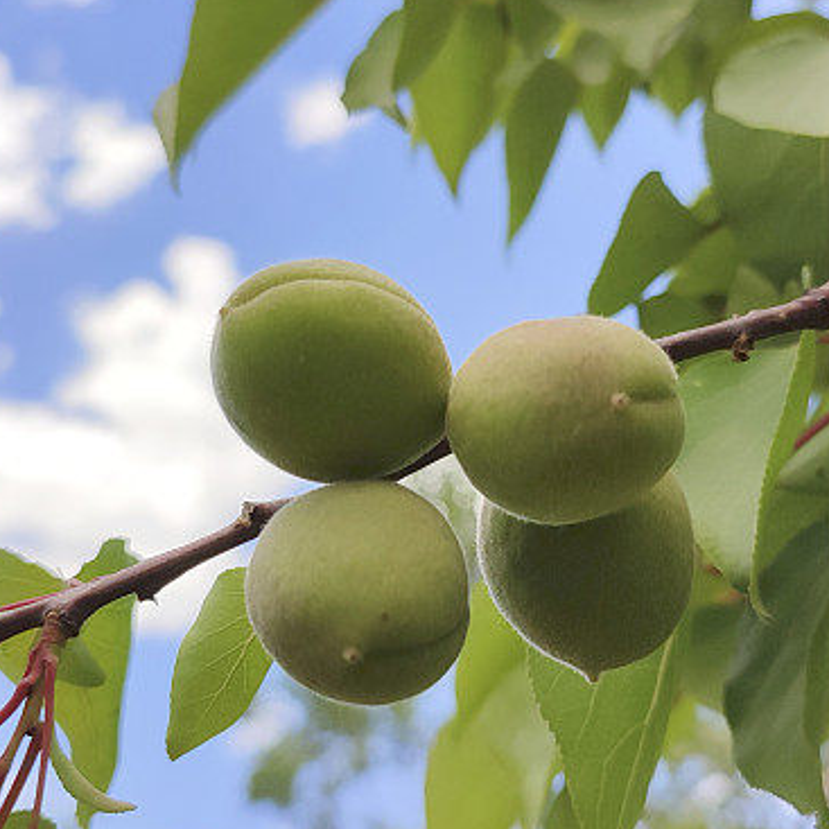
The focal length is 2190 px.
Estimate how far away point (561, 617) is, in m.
0.30
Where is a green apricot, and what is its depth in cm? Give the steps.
Position in the image: (330, 369)
Endpoints: (222, 310), (441, 428)
Size in pixels = sqrt((441 - 222)**2 + (428 - 310)**2) = 249 px
True size ~ 3.4 cm
Distance from the camera = focal length * true size / size in pixels = 2190 * 3.4 / 249 = 29.9 cm
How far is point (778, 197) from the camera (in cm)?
39.9
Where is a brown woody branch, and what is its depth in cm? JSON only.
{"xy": [256, 518], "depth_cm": 31.5}
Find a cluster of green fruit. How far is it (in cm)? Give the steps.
Position in the image: (509, 441)
Endpoints: (215, 391), (690, 568)
Size in pixels = sqrt((690 - 215)**2 + (568 - 391)**2) = 507 px
True size ~ 6.8 cm
Distance from the camera = focal length * true size / size in pixels = 2190 * 6.8 / 507 = 29.4 cm
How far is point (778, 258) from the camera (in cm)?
40.3
